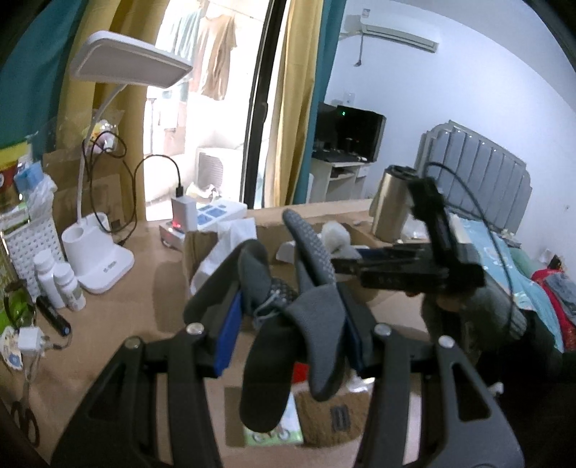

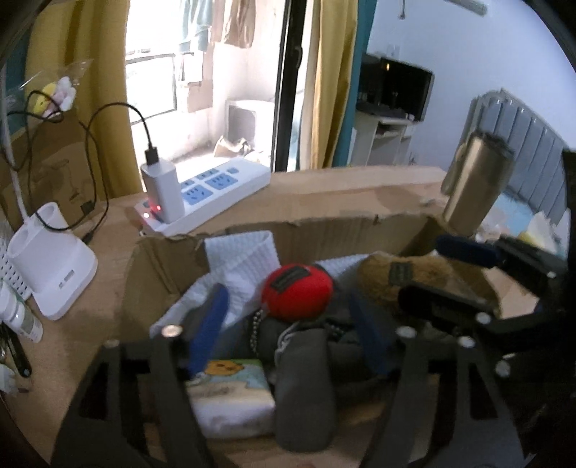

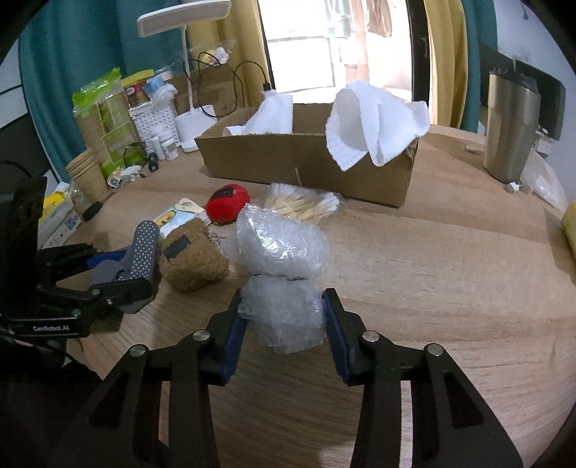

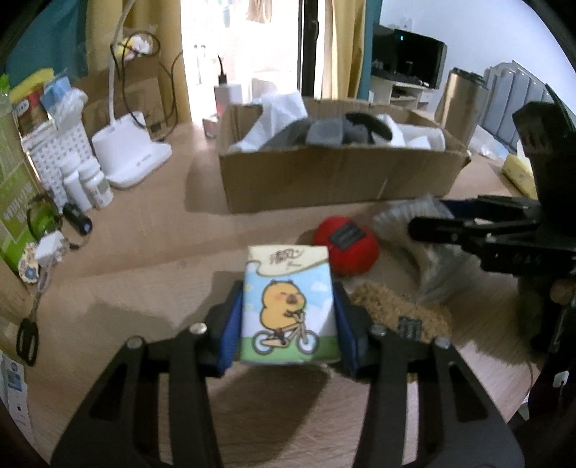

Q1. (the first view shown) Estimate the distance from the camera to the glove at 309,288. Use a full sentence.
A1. The range from the camera to the glove at 309,288 is 11.1 cm.

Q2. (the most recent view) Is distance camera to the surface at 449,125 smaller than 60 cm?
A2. Yes.

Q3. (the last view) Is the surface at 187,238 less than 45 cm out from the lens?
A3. Yes.

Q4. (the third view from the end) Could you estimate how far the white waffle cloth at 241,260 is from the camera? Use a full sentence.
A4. The depth of the white waffle cloth at 241,260 is 13.8 cm.

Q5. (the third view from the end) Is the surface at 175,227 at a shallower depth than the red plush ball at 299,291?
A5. No.

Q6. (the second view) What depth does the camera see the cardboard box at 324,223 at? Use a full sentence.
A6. The camera sees the cardboard box at 324,223 at a depth of 16.1 cm.

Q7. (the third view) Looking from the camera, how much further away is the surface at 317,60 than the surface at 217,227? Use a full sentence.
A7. The depth gap between the surface at 217,227 and the farther surface at 317,60 is 154.2 cm.

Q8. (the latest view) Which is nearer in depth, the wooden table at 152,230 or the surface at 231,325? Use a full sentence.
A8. Out of the wooden table at 152,230 and the surface at 231,325, closest to the camera is the surface at 231,325.

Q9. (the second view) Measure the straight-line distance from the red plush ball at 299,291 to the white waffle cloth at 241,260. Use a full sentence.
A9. The straight-line distance between the red plush ball at 299,291 and the white waffle cloth at 241,260 is 4.1 cm.

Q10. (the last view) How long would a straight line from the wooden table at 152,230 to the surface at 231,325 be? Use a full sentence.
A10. The distance from the wooden table at 152,230 to the surface at 231,325 is 15.5 cm.

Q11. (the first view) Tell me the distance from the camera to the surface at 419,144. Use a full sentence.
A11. The depth at the surface at 419,144 is 177.1 cm.

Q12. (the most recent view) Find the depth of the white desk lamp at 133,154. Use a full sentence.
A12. The white desk lamp at 133,154 lies at roughly 25.3 cm from the camera.

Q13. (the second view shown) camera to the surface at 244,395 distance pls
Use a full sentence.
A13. The image puts the surface at 244,395 at a depth of 7.5 cm.

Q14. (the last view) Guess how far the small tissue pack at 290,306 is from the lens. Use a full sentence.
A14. As far as I can tell, the small tissue pack at 290,306 is 9.9 cm from the camera.

